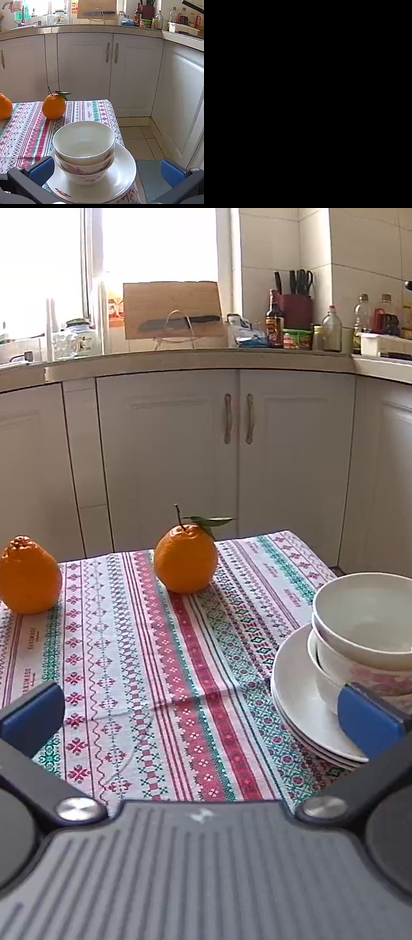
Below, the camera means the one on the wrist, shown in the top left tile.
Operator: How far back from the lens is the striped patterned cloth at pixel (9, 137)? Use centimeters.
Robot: 43.4
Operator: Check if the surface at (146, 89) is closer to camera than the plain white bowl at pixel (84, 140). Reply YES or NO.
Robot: NO.
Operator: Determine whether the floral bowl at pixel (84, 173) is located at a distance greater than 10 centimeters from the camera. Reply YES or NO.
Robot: YES.
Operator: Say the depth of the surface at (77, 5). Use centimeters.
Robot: 134.8
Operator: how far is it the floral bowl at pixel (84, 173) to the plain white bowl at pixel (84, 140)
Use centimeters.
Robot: 7.6
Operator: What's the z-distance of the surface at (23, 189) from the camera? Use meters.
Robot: 0.060
